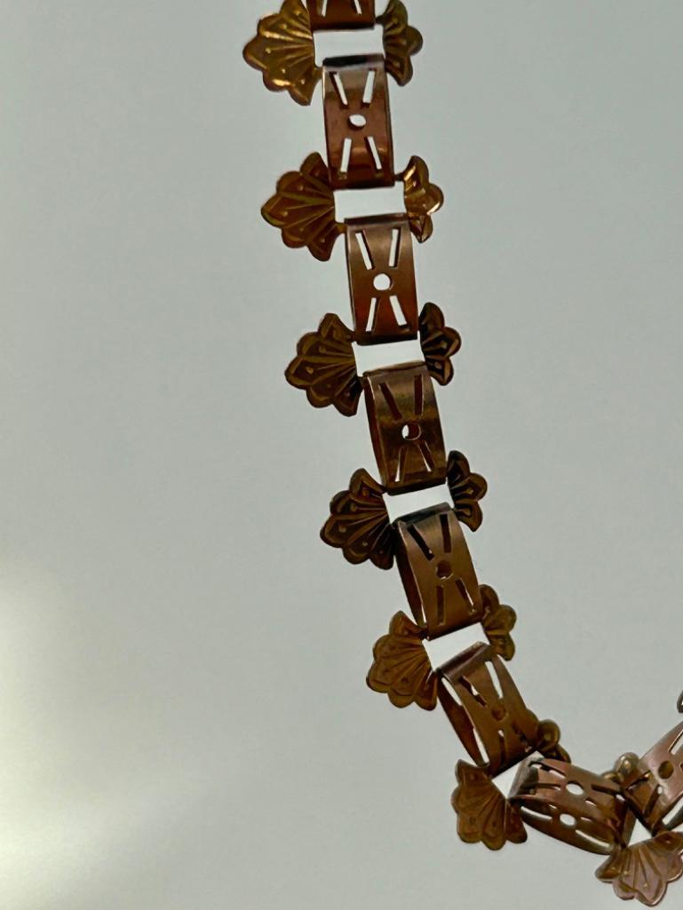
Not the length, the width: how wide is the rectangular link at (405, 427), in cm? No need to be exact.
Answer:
I'd estimate 1 centimetre.
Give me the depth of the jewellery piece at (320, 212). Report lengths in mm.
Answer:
285 millimetres, roughly.
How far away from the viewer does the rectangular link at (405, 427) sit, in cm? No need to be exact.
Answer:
Roughly 29 centimetres from the viewpoint.
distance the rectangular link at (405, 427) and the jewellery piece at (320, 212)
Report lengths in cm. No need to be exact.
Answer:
Somewhere around 3 centimetres.
